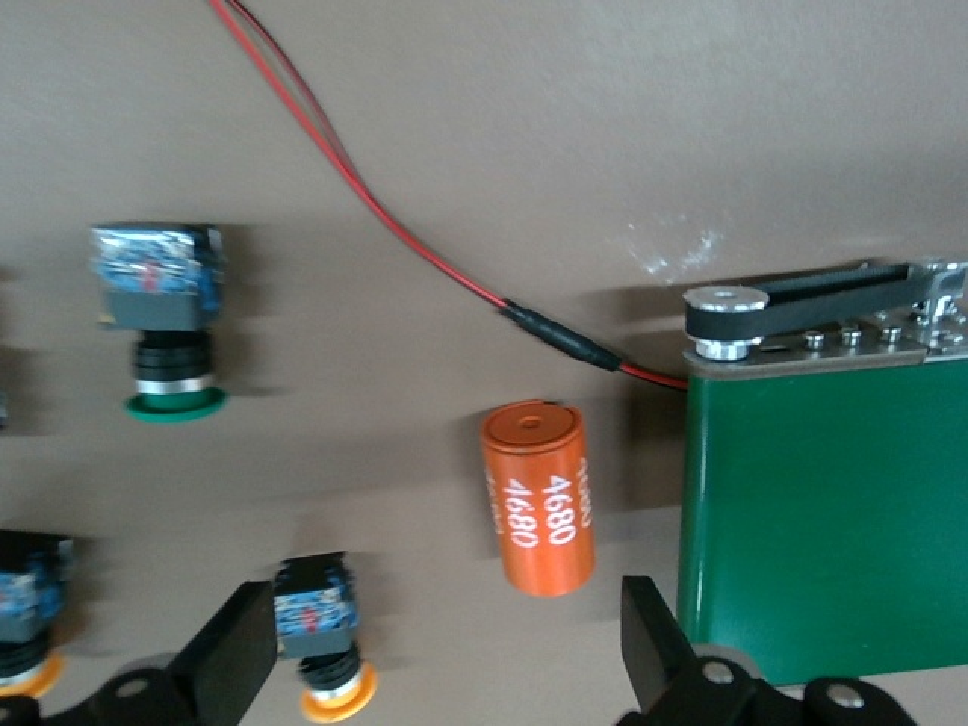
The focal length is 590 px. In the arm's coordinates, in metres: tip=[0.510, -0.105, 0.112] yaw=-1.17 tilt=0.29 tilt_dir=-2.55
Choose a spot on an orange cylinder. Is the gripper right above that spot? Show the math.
Orange cylinder: at (533, 439)
Where the gripper would land: (451, 407)
Offset right in the picture ≈ 0.035 m
Offset up in the picture ≈ -0.001 m
Picture right, in the arm's axes = (cos(yaw), sin(yaw)) = (cos(-1.17), sin(-1.17)) = (0.390, -0.921)
Picture up, in the arm's axes = (-sin(yaw), cos(yaw)) = (0.921, 0.390)
Move = offset right × picture right + offset up × picture up = 0.035 × (0.390, -0.921) + (-0.001) × (0.921, 0.390) = (0.013, -0.033) m
Goal = tip + move = (0.510, -0.105) + (0.013, -0.033) = (0.523, -0.138) m
Distance to move = √(0.013² + (-0.033)²) = 0.035 m
Lined up (within 0.02 m)? 0.035 ≥ 0.02, so no
